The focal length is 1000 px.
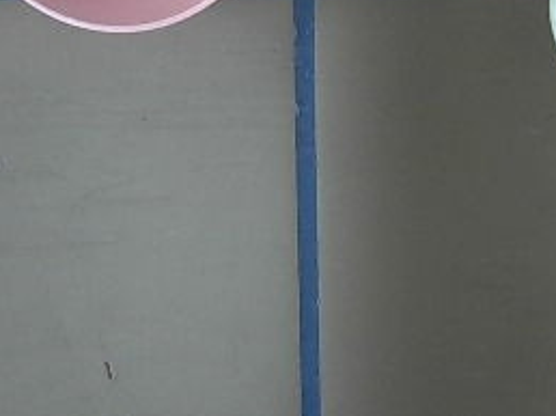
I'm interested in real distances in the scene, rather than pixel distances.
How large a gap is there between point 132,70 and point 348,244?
13.7cm

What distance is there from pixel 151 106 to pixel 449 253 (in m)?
0.164

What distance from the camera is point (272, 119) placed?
488mm

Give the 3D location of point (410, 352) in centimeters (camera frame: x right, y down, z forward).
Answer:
(6.8, 7.3, 51.6)

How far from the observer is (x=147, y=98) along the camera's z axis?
0.490 meters

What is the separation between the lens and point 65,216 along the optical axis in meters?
0.510

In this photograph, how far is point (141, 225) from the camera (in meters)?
0.508

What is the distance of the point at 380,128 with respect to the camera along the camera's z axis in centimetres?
48.5

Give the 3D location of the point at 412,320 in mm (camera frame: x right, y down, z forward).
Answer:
(68, 56, 512)

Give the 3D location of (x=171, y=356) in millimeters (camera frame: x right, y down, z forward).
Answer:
(-54, 75, 527)

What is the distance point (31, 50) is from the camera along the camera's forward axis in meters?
0.487

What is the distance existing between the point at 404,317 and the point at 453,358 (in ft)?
0.110

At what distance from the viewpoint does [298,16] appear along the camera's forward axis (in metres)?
0.473

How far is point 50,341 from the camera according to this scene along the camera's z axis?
52.9cm

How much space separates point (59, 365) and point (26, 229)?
7.3 centimetres

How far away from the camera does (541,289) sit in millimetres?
502
